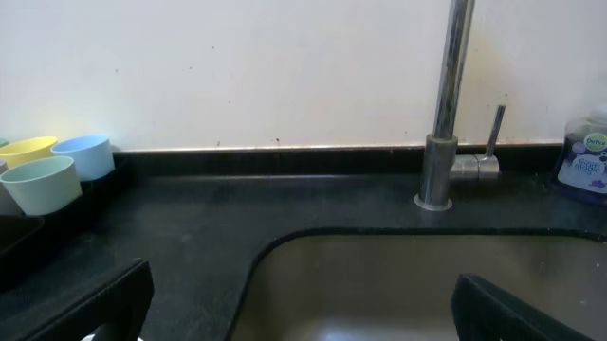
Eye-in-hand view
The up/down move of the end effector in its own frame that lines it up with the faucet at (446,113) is 1.4 inches down.
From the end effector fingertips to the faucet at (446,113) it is 13.4 inches.
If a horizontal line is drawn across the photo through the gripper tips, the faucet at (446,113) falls above it.
